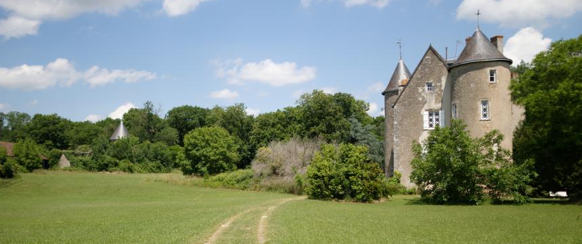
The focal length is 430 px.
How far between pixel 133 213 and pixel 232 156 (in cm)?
3442

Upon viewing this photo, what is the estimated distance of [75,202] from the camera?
33.2 m

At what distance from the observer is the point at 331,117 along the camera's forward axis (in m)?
55.2

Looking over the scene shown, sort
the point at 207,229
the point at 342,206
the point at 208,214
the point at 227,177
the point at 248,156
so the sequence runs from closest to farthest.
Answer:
1. the point at 207,229
2. the point at 208,214
3. the point at 342,206
4. the point at 227,177
5. the point at 248,156

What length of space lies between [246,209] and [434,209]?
10.2m

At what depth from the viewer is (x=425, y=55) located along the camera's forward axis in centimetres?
3883

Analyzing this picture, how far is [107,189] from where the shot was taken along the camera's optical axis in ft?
140

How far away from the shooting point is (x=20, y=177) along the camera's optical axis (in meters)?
50.1

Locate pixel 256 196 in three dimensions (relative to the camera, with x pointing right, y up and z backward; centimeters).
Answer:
(-297, -631, -3652)

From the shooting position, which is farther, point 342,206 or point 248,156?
point 248,156

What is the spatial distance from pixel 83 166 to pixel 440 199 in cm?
6121

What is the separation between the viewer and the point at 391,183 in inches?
1304

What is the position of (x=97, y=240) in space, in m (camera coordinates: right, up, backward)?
(-6.06, -3.70, -13.18)

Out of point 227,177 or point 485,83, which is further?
point 227,177

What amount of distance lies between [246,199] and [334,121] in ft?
83.5

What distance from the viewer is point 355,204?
29.1 meters

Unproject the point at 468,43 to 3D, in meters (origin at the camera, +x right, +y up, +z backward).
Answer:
(13.50, 5.95, -33.68)

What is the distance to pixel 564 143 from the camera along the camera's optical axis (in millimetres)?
27611

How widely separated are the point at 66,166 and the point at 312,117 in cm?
4497

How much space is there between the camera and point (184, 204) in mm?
28060

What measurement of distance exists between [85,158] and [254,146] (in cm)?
2906

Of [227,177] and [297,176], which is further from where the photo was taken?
[227,177]

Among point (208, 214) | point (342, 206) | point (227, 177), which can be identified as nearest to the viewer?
point (208, 214)
